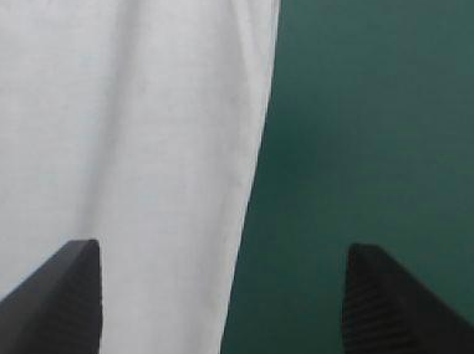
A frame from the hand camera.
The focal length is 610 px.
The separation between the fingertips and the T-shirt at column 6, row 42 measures 5 inches.
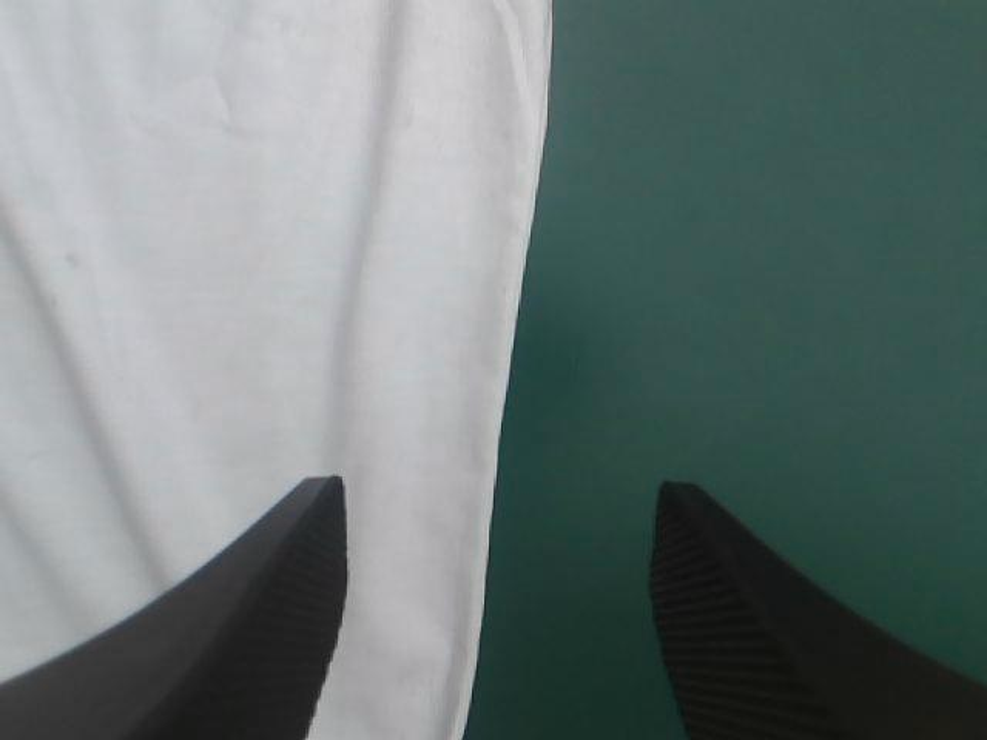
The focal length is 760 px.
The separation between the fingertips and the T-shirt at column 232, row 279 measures 6 inches.
